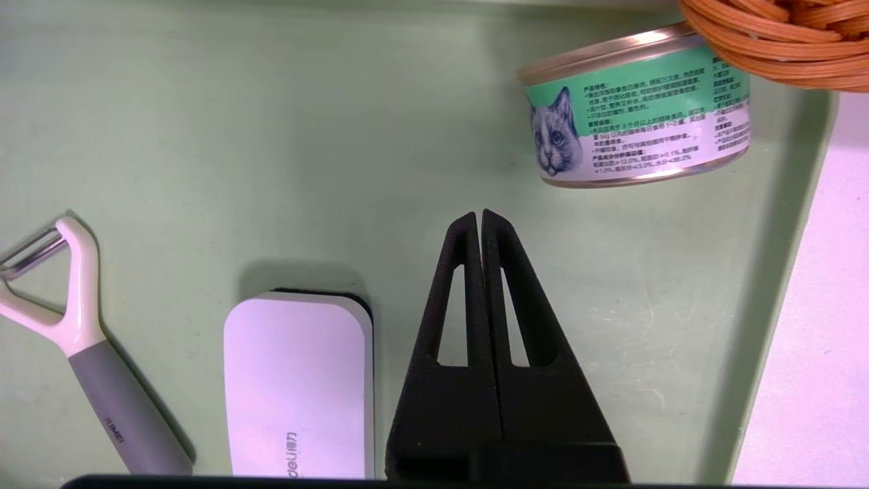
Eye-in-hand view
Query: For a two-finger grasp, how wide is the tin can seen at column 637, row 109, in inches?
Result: Looks like 1.5 inches.
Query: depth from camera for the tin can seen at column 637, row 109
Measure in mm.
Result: Depth: 110 millimeters.
